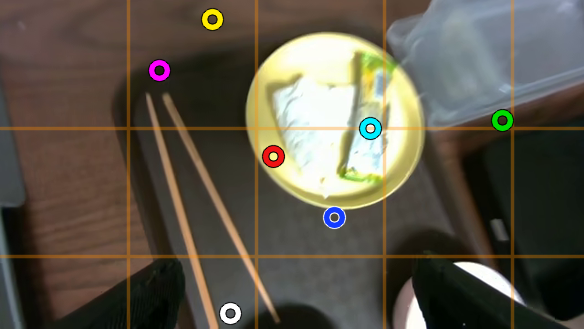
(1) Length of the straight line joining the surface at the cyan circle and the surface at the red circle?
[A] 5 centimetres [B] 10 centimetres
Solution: B
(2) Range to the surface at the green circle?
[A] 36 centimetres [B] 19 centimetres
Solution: A
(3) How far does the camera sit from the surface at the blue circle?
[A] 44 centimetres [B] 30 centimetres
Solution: B
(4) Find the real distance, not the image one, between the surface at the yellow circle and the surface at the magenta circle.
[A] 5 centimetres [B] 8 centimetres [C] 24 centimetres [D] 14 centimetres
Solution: B
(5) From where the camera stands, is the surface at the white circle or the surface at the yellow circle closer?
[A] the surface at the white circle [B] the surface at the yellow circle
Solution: A
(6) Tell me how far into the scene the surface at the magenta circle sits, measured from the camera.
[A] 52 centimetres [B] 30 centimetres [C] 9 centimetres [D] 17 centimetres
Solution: B
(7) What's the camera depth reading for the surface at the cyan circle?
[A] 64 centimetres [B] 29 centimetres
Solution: B
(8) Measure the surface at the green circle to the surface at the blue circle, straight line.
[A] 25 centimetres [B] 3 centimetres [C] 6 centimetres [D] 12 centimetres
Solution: A
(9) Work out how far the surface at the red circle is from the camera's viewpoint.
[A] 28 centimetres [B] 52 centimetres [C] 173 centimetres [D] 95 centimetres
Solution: A
